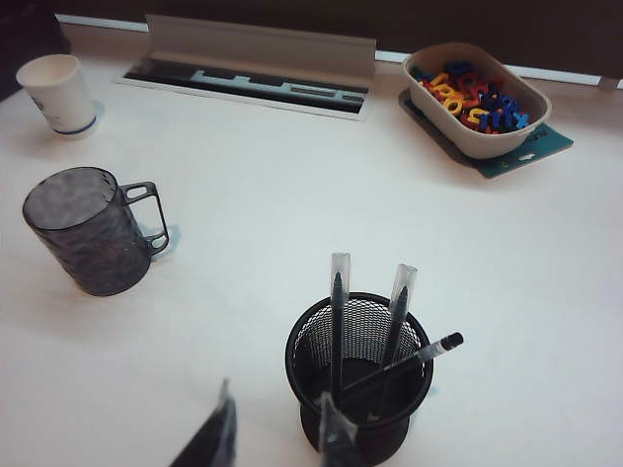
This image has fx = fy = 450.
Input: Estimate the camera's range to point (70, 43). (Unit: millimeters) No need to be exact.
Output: 775
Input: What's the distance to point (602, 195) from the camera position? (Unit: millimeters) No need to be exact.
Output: 486
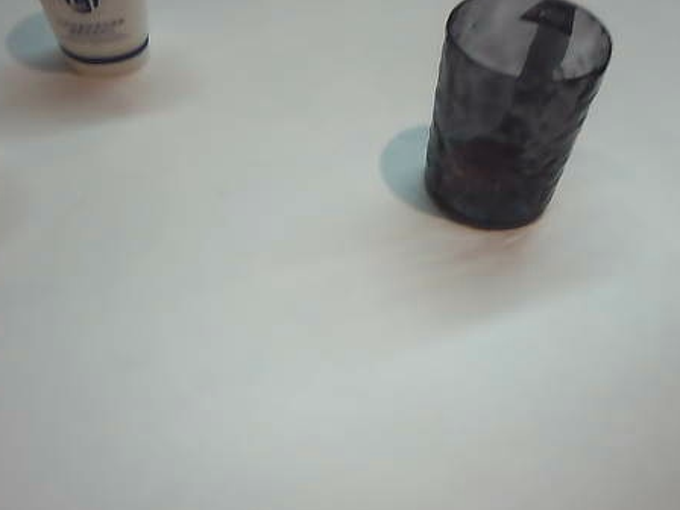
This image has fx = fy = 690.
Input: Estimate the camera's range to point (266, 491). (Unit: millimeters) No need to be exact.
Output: 277
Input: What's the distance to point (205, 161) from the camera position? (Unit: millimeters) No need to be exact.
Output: 401
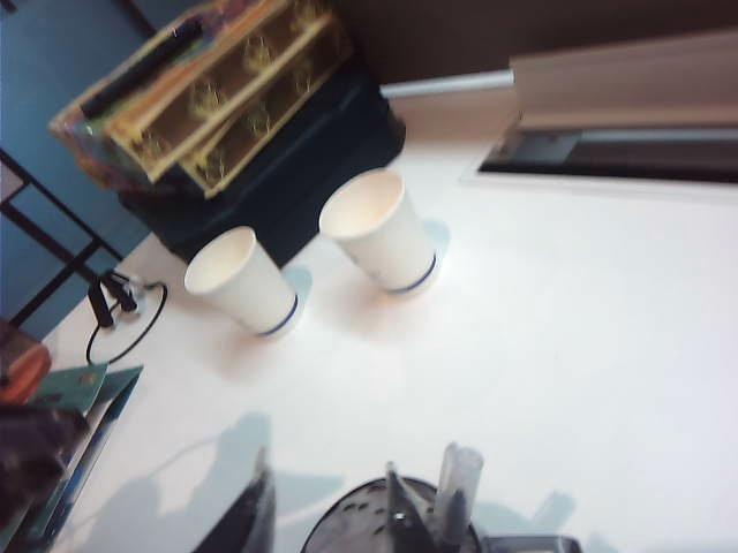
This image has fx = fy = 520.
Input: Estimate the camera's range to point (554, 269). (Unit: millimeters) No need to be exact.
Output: 369
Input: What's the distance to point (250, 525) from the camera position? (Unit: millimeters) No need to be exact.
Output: 80
